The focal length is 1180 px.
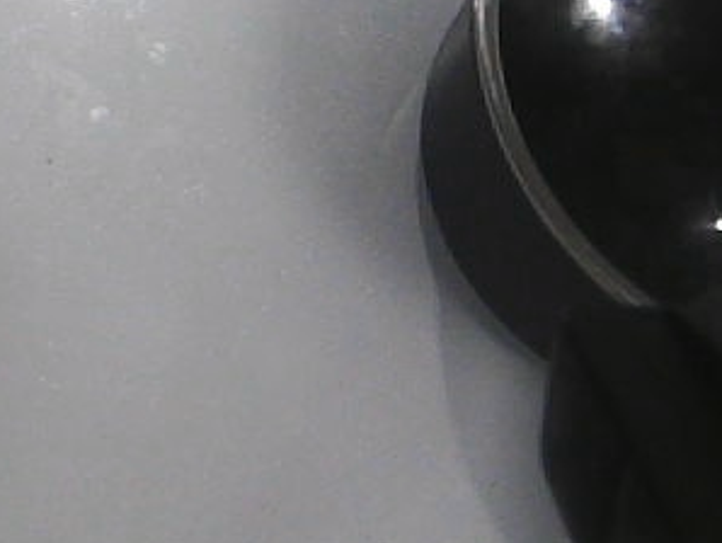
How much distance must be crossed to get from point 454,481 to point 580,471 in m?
0.268

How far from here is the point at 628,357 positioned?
0.103 metres

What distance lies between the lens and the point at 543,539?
37.4 cm

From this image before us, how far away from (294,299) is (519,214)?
92mm

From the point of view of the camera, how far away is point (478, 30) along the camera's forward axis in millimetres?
306

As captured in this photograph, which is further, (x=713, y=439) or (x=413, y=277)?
(x=413, y=277)

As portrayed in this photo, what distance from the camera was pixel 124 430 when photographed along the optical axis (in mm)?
357

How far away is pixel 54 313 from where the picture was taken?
0.361 meters

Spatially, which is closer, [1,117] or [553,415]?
[553,415]

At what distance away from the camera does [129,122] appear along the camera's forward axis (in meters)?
0.380

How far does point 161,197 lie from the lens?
1.233 feet

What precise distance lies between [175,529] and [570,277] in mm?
136

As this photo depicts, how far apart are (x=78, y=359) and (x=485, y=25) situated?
0.157 m

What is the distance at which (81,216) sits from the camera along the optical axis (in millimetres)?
370

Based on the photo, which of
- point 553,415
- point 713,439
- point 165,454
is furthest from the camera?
point 165,454

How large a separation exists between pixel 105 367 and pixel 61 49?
4.20 inches

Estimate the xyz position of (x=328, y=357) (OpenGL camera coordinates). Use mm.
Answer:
(-10, -26, -374)

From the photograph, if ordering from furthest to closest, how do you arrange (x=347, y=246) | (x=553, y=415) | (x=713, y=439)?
(x=347, y=246), (x=553, y=415), (x=713, y=439)

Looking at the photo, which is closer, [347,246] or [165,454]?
[165,454]

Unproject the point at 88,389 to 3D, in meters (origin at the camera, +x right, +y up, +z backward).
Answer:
(-0.081, -0.035, -0.358)

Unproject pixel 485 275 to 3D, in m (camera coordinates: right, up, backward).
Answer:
(0.036, -0.001, -0.364)

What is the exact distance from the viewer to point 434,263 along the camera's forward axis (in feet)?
1.272
